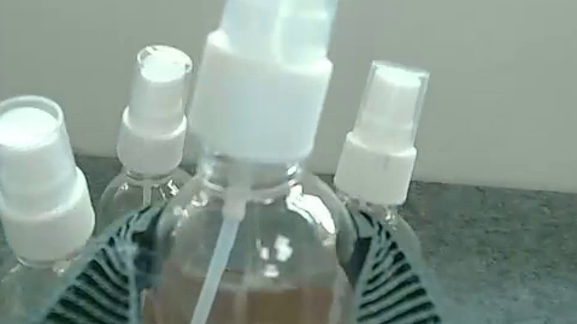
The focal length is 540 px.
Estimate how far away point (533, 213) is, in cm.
36.0
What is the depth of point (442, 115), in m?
0.382
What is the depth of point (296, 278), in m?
0.105
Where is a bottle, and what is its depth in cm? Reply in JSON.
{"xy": [372, 178], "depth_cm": 16.2}
